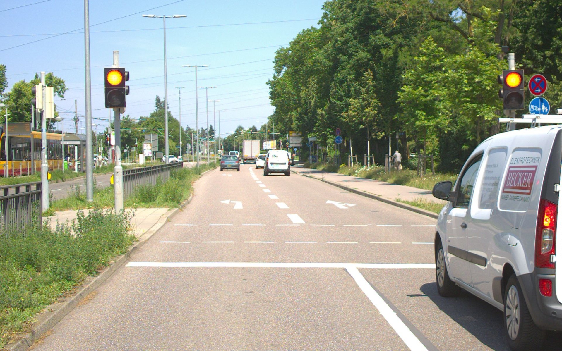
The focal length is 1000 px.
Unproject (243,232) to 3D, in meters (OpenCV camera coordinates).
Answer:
(-0.67, 1.13, 18.69)

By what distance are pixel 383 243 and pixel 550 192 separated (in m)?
9.86

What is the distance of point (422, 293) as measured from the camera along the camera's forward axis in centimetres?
1112

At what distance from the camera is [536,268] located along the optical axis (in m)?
7.25

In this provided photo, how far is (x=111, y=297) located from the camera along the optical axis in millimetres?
10467

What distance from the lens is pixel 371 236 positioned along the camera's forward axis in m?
18.3

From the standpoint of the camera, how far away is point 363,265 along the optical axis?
13.7 metres

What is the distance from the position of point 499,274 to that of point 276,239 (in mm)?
9612

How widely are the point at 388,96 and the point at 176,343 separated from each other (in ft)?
148

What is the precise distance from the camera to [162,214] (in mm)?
22236

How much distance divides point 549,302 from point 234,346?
2.48 meters

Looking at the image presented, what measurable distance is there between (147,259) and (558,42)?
42483mm

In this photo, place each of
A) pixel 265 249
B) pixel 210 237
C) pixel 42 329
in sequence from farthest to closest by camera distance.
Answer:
1. pixel 210 237
2. pixel 265 249
3. pixel 42 329

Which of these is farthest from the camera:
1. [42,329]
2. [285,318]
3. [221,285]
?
[221,285]

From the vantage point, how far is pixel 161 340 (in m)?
8.16

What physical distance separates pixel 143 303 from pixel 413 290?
10.5 feet

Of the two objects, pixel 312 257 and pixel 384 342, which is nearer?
pixel 384 342

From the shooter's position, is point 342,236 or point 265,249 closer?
point 265,249

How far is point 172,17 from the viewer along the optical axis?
173 ft

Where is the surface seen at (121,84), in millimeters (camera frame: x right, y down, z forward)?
(-2899, -1590, 18451)

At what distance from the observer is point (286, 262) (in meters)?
14.0

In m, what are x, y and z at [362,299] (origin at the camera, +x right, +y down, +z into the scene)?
(0.88, 1.34, 10.57)
